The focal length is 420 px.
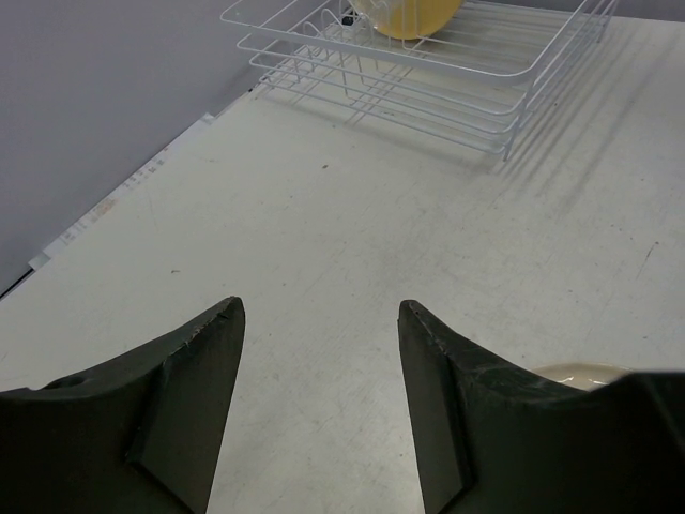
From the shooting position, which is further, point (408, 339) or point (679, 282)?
point (679, 282)

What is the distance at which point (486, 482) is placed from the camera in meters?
0.067

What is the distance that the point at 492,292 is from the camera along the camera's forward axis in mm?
354

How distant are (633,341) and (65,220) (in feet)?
2.094

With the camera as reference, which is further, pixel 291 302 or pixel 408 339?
pixel 291 302

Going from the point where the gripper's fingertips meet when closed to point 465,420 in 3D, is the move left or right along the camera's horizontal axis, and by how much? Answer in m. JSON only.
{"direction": "right", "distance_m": 0.028}

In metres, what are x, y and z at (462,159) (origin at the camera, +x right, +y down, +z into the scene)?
(0.138, -0.110, 0.452)

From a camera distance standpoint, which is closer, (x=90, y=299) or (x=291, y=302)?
(x=291, y=302)

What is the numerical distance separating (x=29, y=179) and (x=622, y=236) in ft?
2.084

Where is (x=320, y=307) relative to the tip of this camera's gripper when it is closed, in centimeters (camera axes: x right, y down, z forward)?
(-0.7, 2.6, 23.5)

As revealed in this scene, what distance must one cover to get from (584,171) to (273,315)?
0.331m

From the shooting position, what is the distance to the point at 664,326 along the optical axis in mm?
307

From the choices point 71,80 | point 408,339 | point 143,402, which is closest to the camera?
point 143,402

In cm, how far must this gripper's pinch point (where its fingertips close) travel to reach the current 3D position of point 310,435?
20.7

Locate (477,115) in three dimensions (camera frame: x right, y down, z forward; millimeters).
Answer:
(167, -169, 485)

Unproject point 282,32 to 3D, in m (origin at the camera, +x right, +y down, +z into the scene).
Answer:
(-0.060, -0.260, 0.475)

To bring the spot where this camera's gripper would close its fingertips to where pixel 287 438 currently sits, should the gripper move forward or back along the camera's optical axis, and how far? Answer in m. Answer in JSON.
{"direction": "forward", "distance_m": 0.174}

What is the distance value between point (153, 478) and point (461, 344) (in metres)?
0.071

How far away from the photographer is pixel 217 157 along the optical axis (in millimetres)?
554

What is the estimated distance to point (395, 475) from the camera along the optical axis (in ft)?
0.956

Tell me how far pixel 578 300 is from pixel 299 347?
0.232 meters

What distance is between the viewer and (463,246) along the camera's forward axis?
38.7 cm

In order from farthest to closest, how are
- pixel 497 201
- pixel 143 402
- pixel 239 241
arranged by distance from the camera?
pixel 239 241
pixel 497 201
pixel 143 402

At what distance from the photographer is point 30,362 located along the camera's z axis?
0.426 meters

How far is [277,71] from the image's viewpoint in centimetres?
63.0

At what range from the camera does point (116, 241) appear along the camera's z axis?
50.4cm
